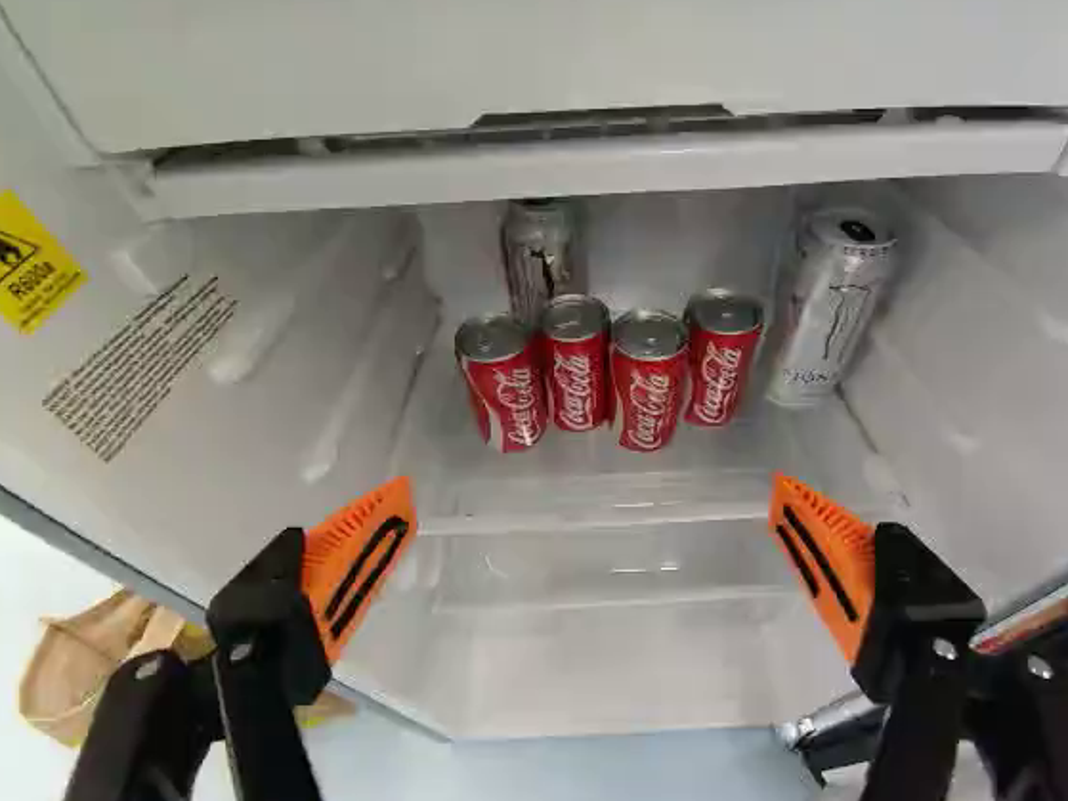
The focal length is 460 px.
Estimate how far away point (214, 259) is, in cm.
20.3
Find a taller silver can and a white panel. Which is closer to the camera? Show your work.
Taller silver can: at (830, 306), depth: about 31.0 cm
White panel: at (589, 14), depth: about 12.4 cm
Depths: 12.4 < 31.0
Closer: white panel
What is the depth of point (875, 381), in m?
0.352
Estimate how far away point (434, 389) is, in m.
0.454
